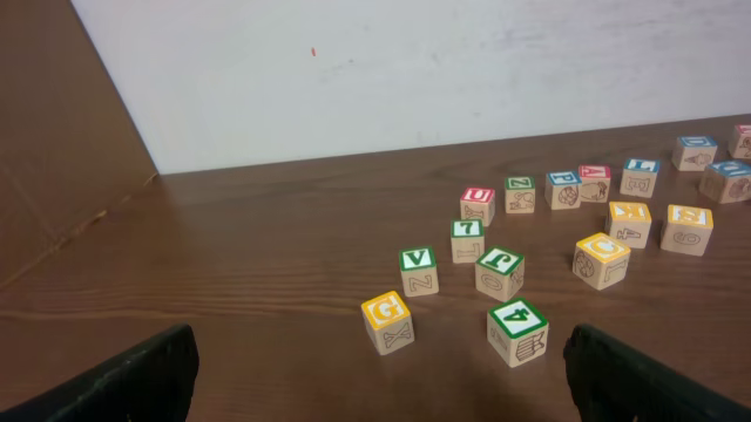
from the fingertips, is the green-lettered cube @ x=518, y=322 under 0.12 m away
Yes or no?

No

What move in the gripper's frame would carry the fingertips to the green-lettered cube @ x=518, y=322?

Right by 0.096 m, down by 0.110 m, forward by 0.129 m

